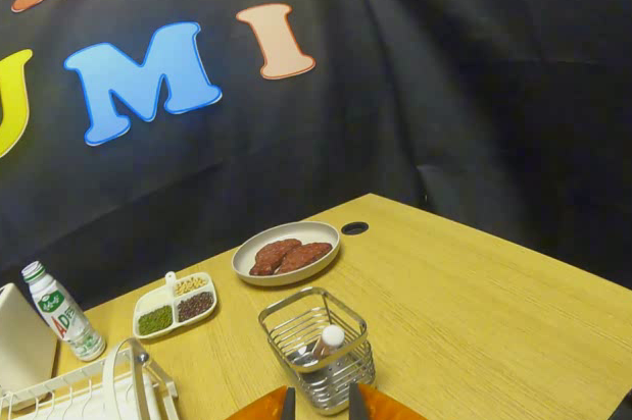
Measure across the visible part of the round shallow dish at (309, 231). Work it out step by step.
Real size: about 19.7 cm
Edges: (234, 271), (339, 236)
Size in pixels = sqrt((339 - 234)^2 + (271 - 236)^2) = 111 px
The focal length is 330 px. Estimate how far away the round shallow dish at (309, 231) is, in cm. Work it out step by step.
Depth = focal length * real size / size in pixels = 330 * 19.7 / 111 = 58.6 cm
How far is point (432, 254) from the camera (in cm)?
49.2
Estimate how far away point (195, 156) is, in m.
0.749
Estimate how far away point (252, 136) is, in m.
0.808
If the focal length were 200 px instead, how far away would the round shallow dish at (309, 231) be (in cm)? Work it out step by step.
Depth = focal length * real size / size in pixels = 200 * 19.7 / 111 = 35.5 cm
